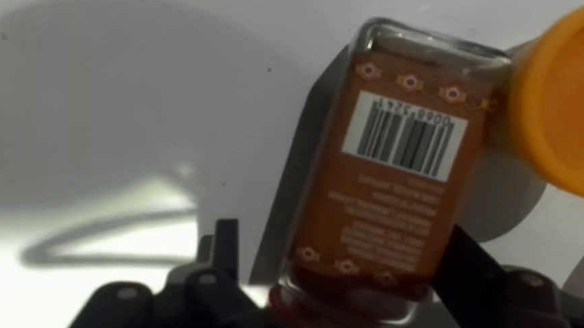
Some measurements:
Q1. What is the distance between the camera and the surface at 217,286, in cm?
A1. 11.7cm.

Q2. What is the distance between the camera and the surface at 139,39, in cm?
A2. 17.4cm.

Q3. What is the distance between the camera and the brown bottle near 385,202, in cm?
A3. 13.9cm.

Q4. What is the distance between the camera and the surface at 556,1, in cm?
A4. 17.7cm.

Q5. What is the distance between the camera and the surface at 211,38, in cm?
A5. 17.6cm.

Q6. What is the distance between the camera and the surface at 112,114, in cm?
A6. 17.7cm.

